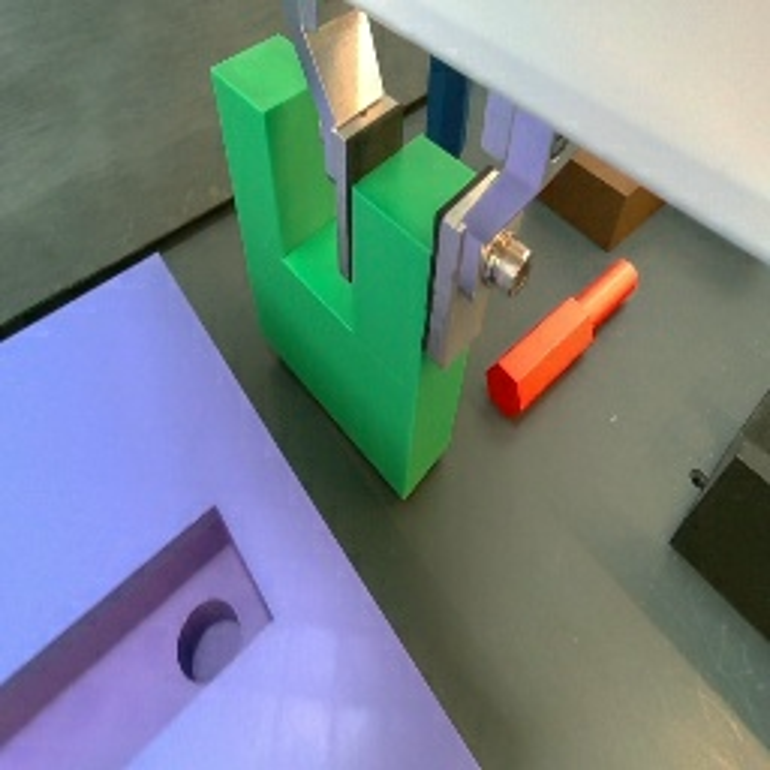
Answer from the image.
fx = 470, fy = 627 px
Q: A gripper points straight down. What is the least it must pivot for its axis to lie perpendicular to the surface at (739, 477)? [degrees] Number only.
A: 88
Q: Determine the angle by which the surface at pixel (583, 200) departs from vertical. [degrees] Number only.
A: 2
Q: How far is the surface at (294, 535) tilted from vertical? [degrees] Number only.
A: 89
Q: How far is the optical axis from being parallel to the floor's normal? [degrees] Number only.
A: 40
